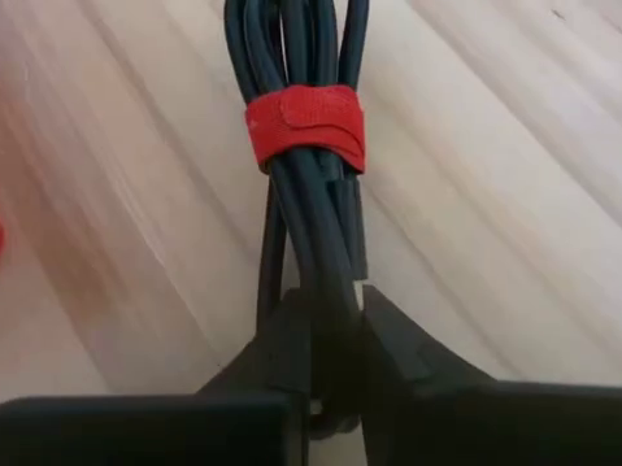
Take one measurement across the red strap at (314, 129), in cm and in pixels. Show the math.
True size ≈ 2.5 cm
Edges: (248, 129), (362, 129)
Size in the image = 362 − 248 = 114 px
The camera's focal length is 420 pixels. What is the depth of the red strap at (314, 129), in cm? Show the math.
Depth = focal length × true size / size in the image = 420 × 2.5 / 114 = 9.2 cm
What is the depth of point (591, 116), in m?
0.122
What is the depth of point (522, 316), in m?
0.106
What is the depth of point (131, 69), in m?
0.122
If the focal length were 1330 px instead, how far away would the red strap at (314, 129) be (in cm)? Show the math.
Depth = focal length × true size / size in the image = 1330 × 2.5 / 114 = 29.2 cm
